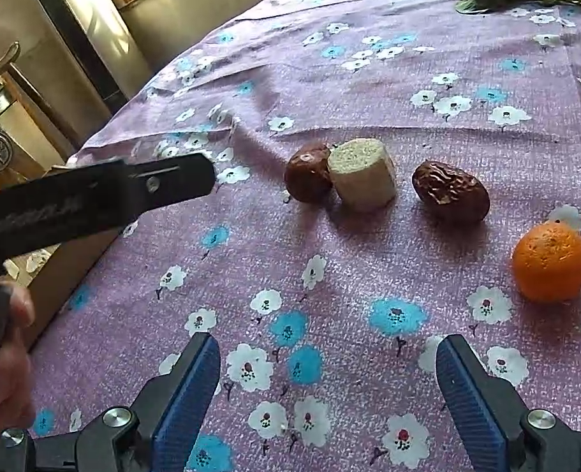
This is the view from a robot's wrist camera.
Operator: How far away does point (520,357) sit from the point where this was shot?
Robot: 13.1 cm
Operator: How far are the purple tablecloth at pixel (556,154) and the orange tangerine at pixel (550,262) from each other?
Robot: 9.5 cm
Operator: From this vantage point, how far off is point (31,7)?
Robot: 139.4 cm
Operator: how far apart point (302,97) and point (549,355)
Robot: 28.0 cm
Operator: For this photo, is the orange tangerine at pixel (550,262) or the purple tablecloth at pixel (556,154) closer to the camera?
Robot: The orange tangerine
Operator: Point (549,355) — depth?
Robot: 12.6 cm
Operator: What's the distance to point (504,407) from the camera position?
Robot: 7.3 cm
Operator: Now determine: point (302,97) or point (489,270), which is farther from the camera?
Robot: Point (302,97)
